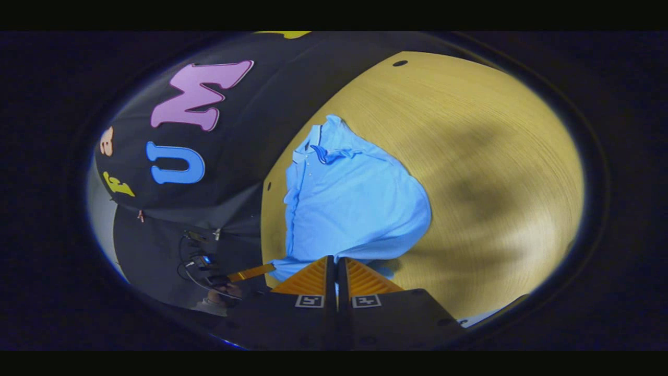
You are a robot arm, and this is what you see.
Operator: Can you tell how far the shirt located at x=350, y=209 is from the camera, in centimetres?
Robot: 29.9
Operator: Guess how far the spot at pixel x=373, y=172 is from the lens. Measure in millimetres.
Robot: 273
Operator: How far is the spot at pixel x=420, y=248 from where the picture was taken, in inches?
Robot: 7.1
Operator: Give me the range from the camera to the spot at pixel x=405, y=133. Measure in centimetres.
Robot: 23.7
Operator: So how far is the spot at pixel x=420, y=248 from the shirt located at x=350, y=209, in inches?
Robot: 5.9
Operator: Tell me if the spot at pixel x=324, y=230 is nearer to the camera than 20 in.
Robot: Yes
